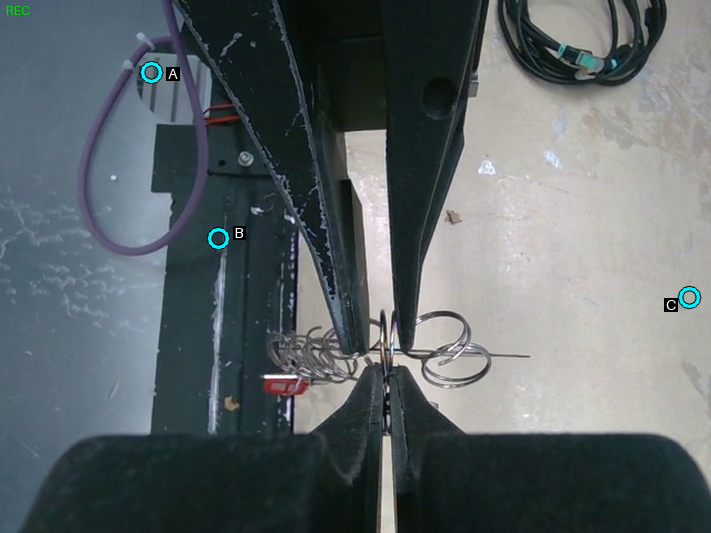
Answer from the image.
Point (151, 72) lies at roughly 468 millimetres from the camera.
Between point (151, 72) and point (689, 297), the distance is 560 millimetres.
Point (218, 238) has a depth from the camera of 438 millimetres.
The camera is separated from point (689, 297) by 446 millimetres.
